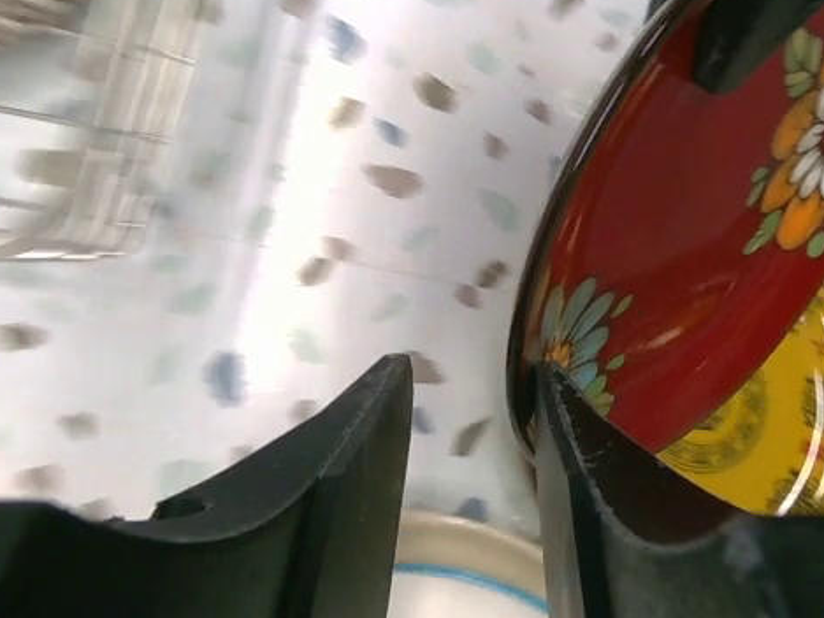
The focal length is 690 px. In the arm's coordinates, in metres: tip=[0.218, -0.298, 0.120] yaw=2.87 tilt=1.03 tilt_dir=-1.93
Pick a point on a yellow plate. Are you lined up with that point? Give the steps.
Yellow plate: at (796, 446)
Where the gripper would land, going straight down: (442, 378)
Offset right in the image ≈ 0.136 m
Offset up in the image ≈ -0.026 m
Image right, in the arm's axes = (cos(yaw), sin(yaw)) = (cos(2.87), sin(2.87)) = (-0.963, 0.268)
Image up, in the arm's axes = (-sin(yaw), cos(yaw)) = (-0.268, -0.963)
Move = offset right × image right + offset up × image up = 0.136 × (-0.963, 0.268) + (-0.026) × (-0.268, -0.963) = (-0.124, 0.061) m
New position = tip + move = (0.218, -0.298) + (-0.124, 0.061) = (0.094, -0.237) m
Distance to move = √((-0.124)² + 0.061²) = 0.138 m
Lined up (within 0.02 m)? 0.138 ≥ 0.02, so no
